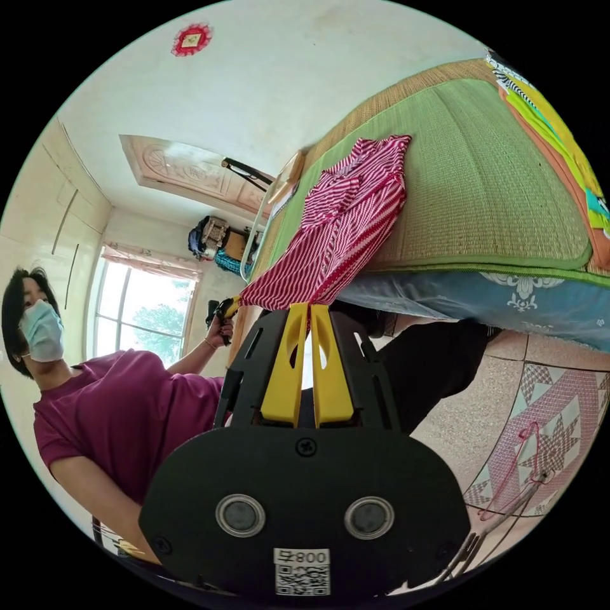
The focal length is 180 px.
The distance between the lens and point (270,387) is 0.07 m.
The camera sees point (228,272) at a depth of 3.30 m.
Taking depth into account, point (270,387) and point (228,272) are 3.68 m apart.
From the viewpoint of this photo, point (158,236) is 2.38 m away.
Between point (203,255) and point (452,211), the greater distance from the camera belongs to point (203,255).
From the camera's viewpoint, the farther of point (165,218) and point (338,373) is point (165,218).
